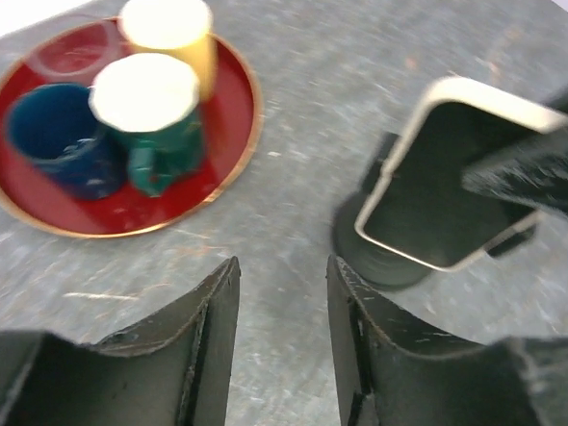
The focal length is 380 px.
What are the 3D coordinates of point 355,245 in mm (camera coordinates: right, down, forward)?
(70, 32, 367)

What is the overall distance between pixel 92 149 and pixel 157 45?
114 millimetres

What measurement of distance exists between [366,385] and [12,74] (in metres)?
0.526

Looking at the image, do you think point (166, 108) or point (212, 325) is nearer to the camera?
point (212, 325)

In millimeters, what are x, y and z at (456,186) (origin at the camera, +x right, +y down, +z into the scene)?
(88, -14, 191)

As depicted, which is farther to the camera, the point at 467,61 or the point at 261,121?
the point at 467,61

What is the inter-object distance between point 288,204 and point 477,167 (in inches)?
10.00

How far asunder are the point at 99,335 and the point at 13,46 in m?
0.400

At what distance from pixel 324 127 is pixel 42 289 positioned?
34.1 centimetres

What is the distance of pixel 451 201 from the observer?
0.204 m

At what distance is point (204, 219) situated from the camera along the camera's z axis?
39.4cm

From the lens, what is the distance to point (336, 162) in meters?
0.427

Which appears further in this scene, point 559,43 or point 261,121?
point 559,43

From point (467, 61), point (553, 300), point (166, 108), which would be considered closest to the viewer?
point (166, 108)

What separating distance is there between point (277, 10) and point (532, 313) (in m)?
0.488

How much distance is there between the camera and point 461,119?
15.2 centimetres

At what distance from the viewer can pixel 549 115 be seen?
138mm

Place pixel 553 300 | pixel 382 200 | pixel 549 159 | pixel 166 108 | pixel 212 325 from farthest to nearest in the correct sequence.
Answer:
pixel 553 300
pixel 166 108
pixel 382 200
pixel 549 159
pixel 212 325

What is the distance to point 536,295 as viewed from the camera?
369 mm

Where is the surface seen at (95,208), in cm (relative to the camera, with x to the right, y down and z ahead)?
(-19.6, -0.5, 39.3)

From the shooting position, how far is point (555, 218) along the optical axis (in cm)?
40.5

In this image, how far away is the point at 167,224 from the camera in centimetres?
37.2

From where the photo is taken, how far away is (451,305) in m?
0.363
